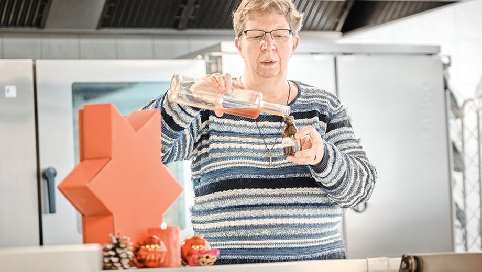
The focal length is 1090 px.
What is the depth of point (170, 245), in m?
2.325
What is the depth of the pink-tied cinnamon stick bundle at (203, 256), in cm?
234.5
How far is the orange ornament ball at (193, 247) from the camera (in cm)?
235.9
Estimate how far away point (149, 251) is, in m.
2.246
